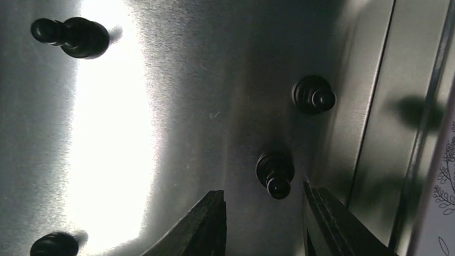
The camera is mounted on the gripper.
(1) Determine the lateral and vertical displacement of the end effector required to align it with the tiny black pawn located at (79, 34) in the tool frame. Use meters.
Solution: 0.071 left, 0.051 up
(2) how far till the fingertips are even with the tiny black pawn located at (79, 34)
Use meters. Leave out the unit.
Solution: 0.030
